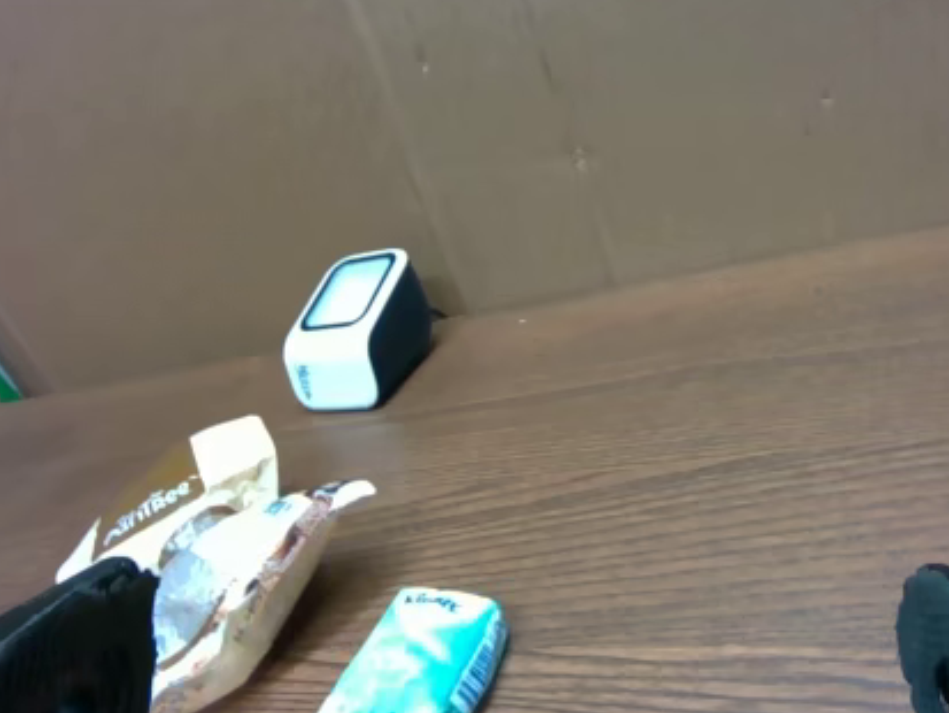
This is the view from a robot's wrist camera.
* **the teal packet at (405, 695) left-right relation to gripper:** left
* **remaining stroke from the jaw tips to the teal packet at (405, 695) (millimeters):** 133
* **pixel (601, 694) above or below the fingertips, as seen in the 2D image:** below
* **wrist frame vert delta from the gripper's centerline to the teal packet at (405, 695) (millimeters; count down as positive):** +182
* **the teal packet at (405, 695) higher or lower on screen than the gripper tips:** lower
